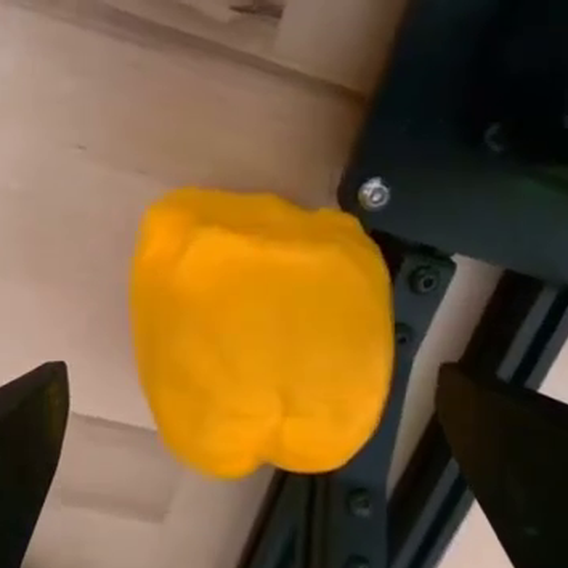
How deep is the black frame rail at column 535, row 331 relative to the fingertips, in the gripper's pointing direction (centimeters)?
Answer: approx. 7.1 centimeters
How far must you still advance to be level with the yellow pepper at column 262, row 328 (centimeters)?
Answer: approx. 1.6 centimeters
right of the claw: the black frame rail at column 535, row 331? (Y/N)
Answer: Y
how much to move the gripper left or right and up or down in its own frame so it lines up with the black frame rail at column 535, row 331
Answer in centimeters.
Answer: right: 10.5 centimeters, down: 2.1 centimeters
